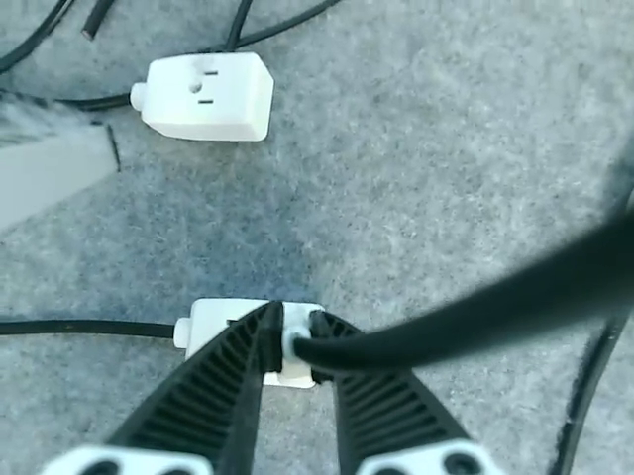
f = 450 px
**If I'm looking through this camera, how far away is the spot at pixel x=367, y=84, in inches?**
7.5 in

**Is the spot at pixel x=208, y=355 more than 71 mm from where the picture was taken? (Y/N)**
Y

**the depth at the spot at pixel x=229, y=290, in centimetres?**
18.0 cm

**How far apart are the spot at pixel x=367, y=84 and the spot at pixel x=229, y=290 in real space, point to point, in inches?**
4.1 in

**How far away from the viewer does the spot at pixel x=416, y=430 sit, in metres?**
0.083 m

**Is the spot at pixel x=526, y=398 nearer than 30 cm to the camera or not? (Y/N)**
Y

